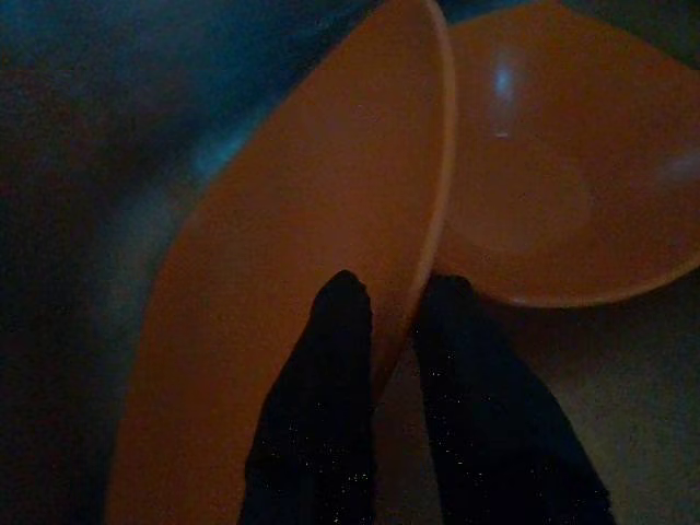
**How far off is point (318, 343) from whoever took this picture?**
0.073 metres.

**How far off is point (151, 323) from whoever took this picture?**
0.249 metres.

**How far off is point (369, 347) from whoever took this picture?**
0.073 metres.

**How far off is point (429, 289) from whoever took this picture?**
0.088 metres.

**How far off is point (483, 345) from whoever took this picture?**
0.072 metres.

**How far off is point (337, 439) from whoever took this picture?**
0.059 metres.

